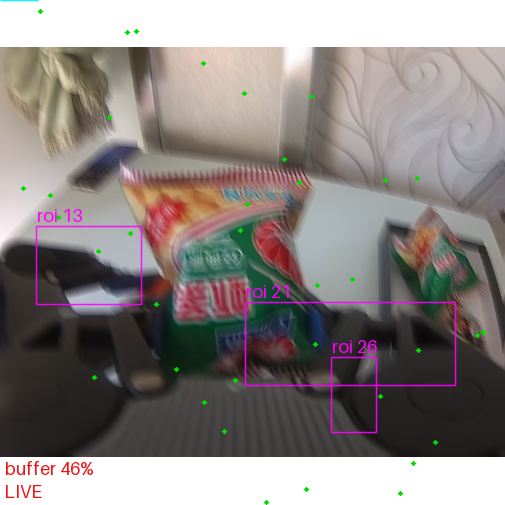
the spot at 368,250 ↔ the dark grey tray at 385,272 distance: 2.4 inches
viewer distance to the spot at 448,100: 16.6 inches
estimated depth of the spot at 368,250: 15.5 inches
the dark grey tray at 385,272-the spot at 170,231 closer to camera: The spot at 170,231
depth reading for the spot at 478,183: 19.9 inches
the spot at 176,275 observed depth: 4.5 inches
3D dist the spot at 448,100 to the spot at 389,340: 22.0 inches
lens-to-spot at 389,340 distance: 3.5 inches
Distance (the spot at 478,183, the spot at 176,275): 26.5 inches
